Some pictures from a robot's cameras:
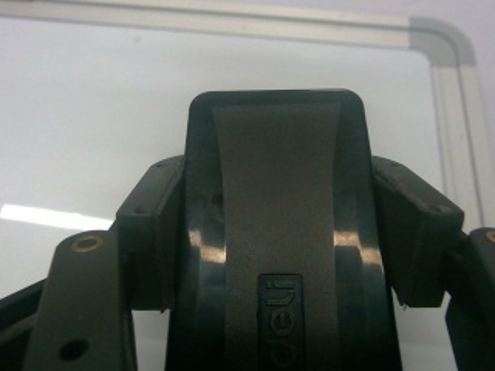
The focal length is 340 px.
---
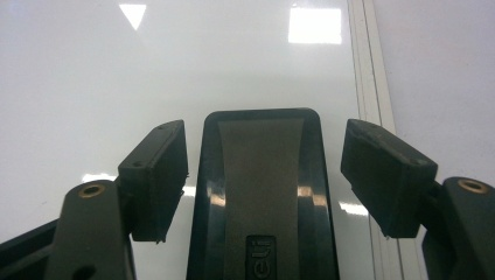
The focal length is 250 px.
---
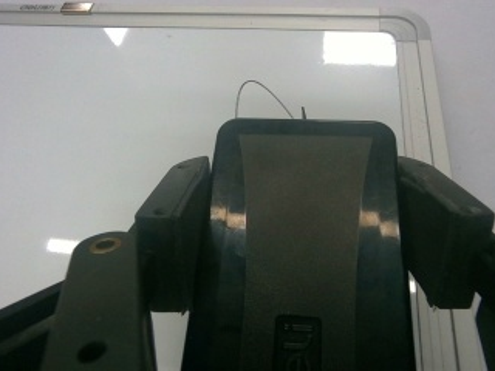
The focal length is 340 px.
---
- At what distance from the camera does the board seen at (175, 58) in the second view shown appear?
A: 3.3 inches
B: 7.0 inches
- B
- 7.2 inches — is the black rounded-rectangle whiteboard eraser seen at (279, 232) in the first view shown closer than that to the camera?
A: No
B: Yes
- B
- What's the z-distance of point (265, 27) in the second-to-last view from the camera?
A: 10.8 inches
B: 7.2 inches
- B
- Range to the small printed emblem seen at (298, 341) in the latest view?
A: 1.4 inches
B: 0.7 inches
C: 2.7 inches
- C
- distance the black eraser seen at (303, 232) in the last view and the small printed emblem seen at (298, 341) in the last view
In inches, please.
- 0.9 inches
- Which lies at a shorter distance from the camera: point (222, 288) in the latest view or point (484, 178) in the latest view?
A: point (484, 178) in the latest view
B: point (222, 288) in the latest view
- B
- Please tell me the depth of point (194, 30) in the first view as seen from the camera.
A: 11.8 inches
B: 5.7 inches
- B
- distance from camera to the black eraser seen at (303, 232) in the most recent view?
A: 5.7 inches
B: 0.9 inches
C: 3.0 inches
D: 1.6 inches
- C
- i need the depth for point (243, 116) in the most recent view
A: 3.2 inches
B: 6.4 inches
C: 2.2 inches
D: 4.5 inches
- B
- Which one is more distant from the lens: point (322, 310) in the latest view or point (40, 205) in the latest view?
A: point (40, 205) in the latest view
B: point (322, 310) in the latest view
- A
